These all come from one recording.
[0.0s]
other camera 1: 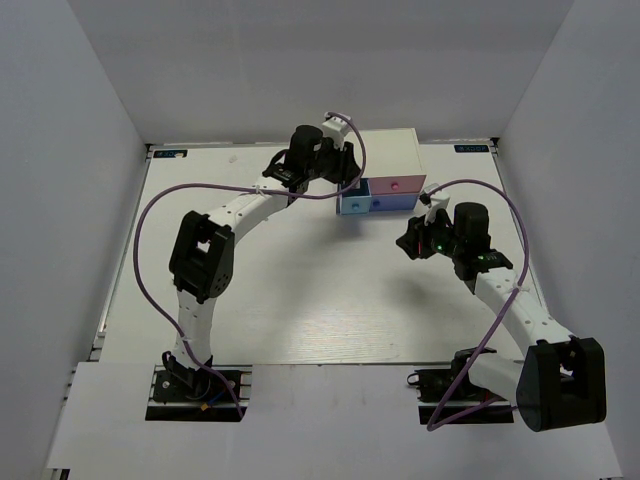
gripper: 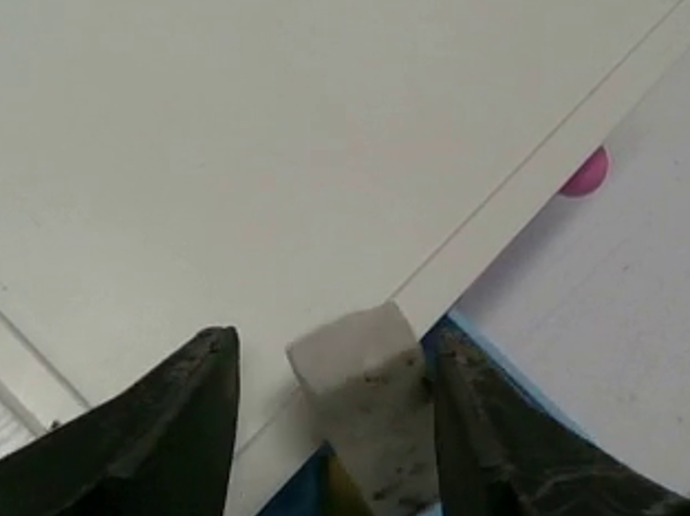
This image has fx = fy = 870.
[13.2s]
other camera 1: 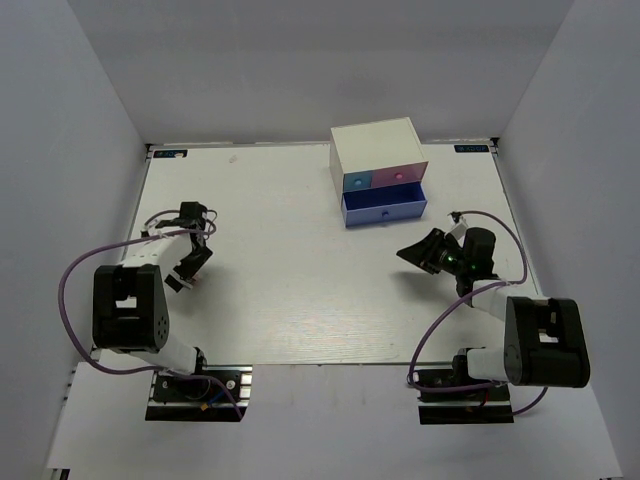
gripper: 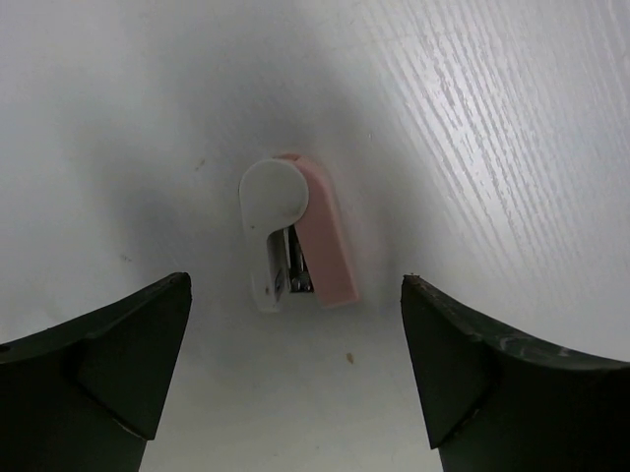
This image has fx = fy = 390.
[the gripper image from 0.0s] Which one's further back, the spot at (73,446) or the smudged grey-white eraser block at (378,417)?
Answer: The smudged grey-white eraser block at (378,417).
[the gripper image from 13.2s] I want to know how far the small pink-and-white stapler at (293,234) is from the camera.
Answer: 153 millimetres.
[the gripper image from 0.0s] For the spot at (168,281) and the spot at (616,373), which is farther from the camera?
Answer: The spot at (616,373).
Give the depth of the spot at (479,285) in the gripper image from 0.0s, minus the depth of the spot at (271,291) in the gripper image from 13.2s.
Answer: 203 millimetres.
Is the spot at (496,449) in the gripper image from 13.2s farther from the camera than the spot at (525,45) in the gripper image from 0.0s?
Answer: No.
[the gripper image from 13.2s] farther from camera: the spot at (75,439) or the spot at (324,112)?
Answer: The spot at (324,112).
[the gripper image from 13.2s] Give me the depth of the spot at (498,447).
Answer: 74 millimetres.
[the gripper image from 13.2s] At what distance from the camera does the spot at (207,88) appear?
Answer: 159 millimetres.
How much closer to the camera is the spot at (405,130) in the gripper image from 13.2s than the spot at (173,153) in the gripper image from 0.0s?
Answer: 23 millimetres.
